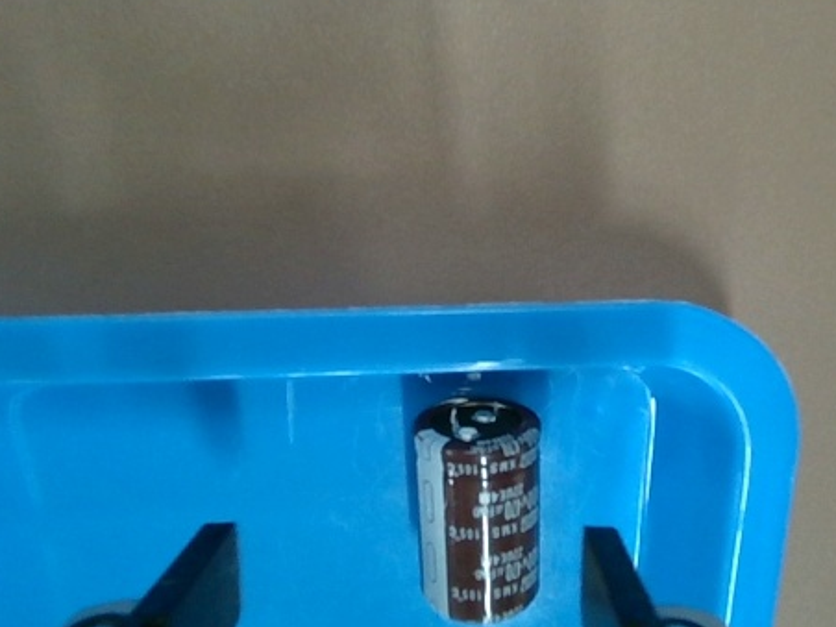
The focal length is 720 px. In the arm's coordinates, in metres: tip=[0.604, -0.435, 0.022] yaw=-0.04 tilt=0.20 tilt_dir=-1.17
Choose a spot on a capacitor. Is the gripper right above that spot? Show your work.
Capacitor: pixel (485, 505)
Where the gripper would land: (405, 514)
Gap right in the picture ≈ 0.017 m
Gap up in the picture ≈ 0.019 m
Picture right, in the arm's axes = (cos(yaw), sin(yaw)) = (cos(-0.04), sin(-0.04)) = (0.999, -0.040)
Picture up, in the arm's axes = (-sin(yaw), cos(yaw)) = (0.040, 0.999)
Move = gap right * picture right + gap up * picture up = 0.017 * (0.999, -0.040) + 0.019 * (0.040, 0.999) = (0.018, 0.018) m
Goal = tip + move = (0.604, -0.435) + (0.018, 0.018) = (0.622, -0.417) m
Length of the move = sqrt(0.018^2 + 0.018^2) = 0.025 m
Lined up (within 0.02 m)? 0.025 >= 0.02, so no
